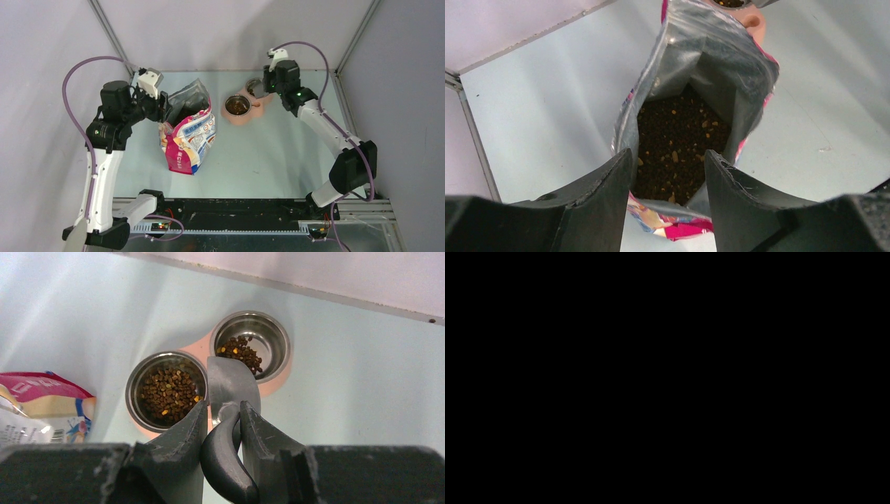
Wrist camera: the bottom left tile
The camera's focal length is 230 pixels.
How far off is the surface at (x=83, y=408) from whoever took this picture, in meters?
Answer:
0.358m
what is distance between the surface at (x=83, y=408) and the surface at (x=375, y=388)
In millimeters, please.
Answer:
503mm
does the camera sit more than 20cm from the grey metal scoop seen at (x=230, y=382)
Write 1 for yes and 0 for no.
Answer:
0
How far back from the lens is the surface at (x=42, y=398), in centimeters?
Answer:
27.8cm
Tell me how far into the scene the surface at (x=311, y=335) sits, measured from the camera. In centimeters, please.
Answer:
43.7cm
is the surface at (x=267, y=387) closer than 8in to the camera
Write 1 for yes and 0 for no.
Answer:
0
